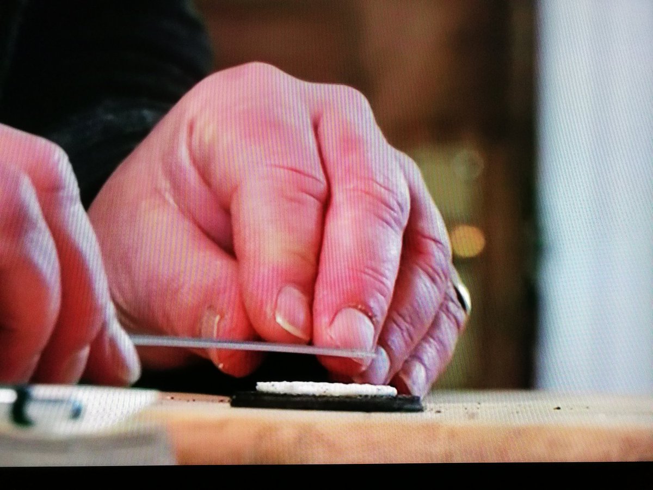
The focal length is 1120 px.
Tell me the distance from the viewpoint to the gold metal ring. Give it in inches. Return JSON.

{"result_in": 14.1}

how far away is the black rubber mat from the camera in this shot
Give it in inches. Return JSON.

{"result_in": 12.7}

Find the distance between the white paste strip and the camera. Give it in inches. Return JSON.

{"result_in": 12.9}

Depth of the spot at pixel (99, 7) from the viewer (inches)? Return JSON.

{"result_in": 14.8}

